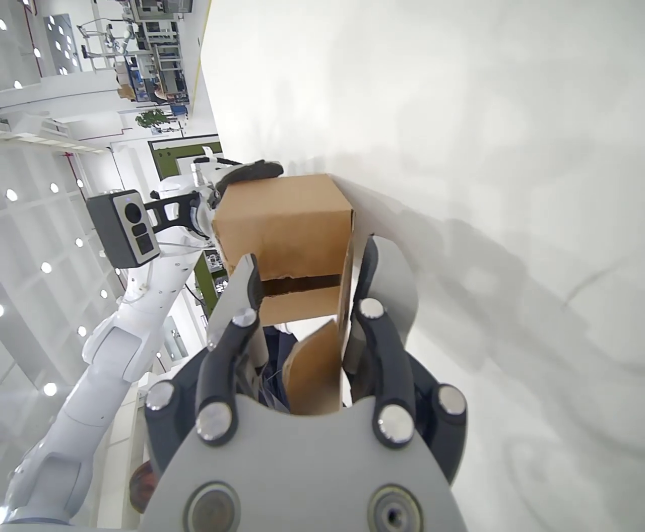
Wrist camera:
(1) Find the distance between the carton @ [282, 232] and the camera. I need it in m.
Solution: 0.140
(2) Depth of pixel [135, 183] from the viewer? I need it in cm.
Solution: 555.4
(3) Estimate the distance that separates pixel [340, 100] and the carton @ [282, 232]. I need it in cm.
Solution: 9.7
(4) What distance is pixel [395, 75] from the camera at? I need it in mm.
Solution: 113
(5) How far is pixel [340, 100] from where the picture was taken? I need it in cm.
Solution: 15.6
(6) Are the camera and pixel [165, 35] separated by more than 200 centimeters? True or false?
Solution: true
